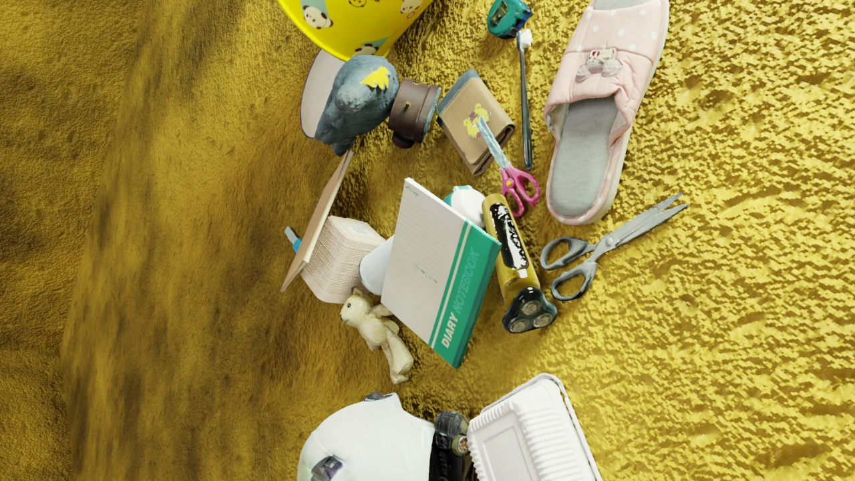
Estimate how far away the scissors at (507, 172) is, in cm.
73.6
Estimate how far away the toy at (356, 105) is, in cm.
88.4
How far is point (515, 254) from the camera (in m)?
0.67
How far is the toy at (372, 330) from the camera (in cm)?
88.4
